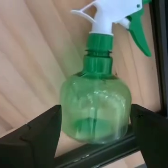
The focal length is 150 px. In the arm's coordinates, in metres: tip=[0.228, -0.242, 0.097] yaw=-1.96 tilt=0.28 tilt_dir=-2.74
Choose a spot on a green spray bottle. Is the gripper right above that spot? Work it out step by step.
Green spray bottle: at (97, 105)
Where the gripper would land: (74, 56)
Gap right in the image ≈ 0.013 m
Gap up in the image ≈ -0.029 m
Image right, in the arm's axes = (cos(yaw), sin(yaw)) = (cos(-1.96), sin(-1.96)) = (-0.379, -0.925)
Image up, in the arm's axes = (-sin(yaw), cos(yaw)) = (0.925, -0.379)
Move = gap right * image right + gap up * image up = 0.013 * (-0.379, -0.925) + (-0.029) * (0.925, -0.379) = (-0.032, -0.001) m
New position = tip + move = (0.228, -0.242) + (-0.032, -0.001) = (0.196, -0.243) m
Distance to move = sqrt((-0.032)^2 + (-0.001)^2) = 0.032 m
Lined up (within 0.02 m)? 0.032 >= 0.02, so no
